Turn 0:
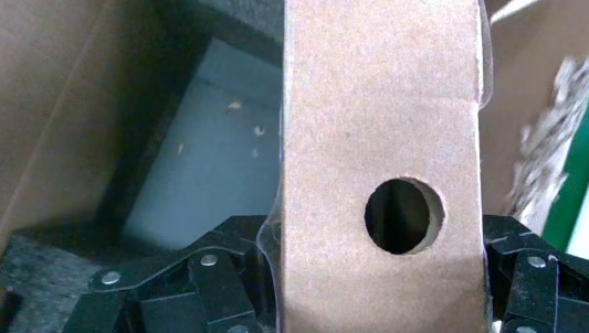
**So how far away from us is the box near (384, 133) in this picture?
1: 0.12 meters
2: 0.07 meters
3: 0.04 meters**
1

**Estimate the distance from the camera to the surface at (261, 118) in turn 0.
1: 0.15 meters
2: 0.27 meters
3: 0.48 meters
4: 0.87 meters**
3

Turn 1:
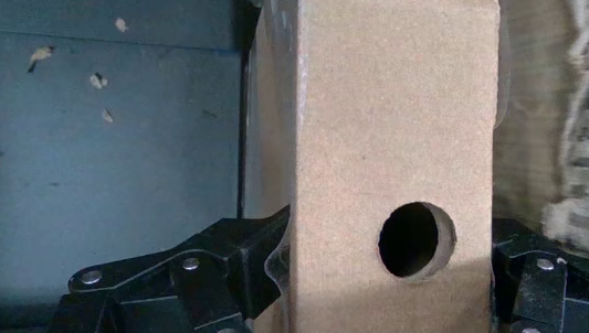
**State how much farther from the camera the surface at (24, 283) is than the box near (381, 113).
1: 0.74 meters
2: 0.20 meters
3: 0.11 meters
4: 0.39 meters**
2

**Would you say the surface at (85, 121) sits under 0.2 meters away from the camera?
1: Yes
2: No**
2

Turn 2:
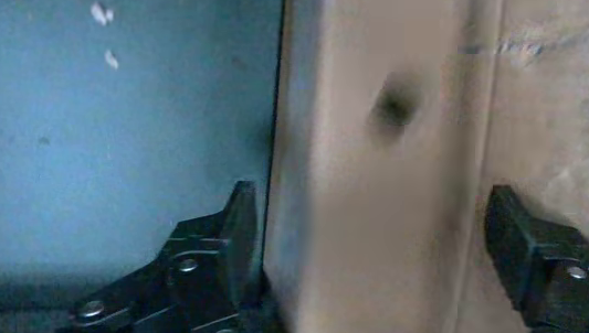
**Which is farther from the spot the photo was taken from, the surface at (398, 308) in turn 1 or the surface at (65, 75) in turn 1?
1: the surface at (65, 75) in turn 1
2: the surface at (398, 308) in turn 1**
1

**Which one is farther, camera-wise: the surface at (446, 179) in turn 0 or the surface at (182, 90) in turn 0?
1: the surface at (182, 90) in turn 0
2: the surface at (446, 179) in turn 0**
1

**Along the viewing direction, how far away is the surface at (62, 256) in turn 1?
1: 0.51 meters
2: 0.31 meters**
2

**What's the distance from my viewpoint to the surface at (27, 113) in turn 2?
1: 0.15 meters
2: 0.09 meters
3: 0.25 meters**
3

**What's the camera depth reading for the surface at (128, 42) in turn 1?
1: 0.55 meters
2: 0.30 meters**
2

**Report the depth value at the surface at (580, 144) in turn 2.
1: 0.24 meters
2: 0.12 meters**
2

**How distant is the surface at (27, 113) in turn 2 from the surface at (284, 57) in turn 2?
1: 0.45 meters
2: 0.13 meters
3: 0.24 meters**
2

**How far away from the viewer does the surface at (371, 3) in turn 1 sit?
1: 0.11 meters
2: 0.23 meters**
1

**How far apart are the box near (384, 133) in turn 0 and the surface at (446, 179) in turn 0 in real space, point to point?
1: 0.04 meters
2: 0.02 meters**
2

